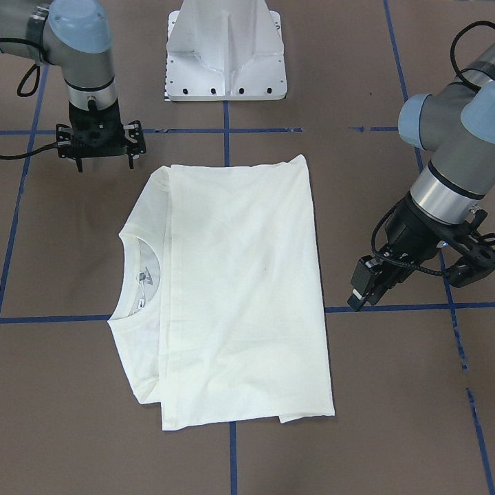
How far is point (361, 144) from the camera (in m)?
1.005
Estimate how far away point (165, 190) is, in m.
0.923
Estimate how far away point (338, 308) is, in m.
0.846
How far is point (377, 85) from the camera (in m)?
1.068
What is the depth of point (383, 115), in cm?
103.2
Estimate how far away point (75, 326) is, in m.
0.810
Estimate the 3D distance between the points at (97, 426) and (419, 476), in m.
0.510
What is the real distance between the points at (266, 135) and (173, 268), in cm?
35.4
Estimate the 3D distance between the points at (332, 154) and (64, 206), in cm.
54.1
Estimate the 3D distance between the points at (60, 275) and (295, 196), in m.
0.456
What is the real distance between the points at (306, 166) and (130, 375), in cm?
50.9
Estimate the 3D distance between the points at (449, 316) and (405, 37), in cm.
69.1
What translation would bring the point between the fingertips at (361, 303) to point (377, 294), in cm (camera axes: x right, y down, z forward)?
2.4, -1.3, -0.2
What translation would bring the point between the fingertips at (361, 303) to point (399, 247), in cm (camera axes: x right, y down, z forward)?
2.6, -8.0, -10.2
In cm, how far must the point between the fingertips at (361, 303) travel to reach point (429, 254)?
14.2
